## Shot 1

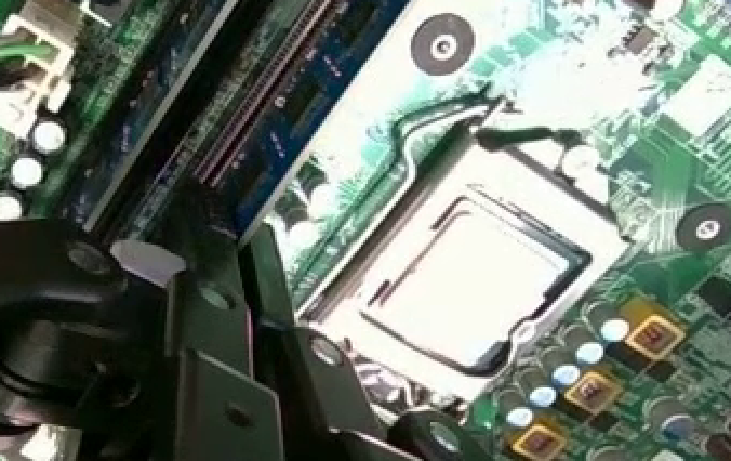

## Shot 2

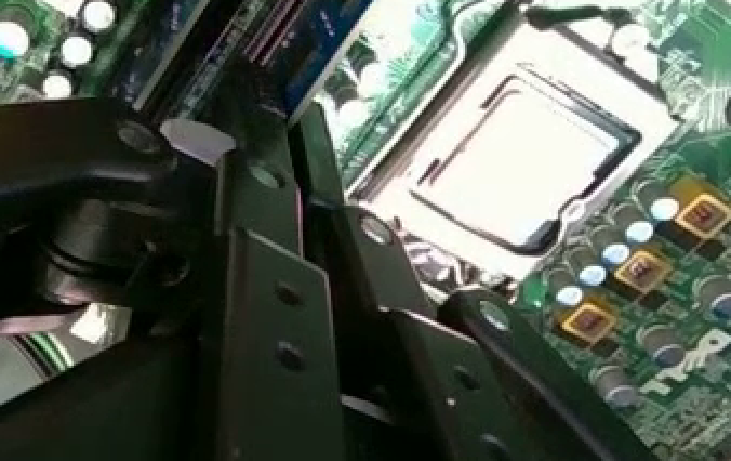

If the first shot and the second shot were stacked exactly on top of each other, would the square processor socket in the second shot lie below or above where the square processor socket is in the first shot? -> above
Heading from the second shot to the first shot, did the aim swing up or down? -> up
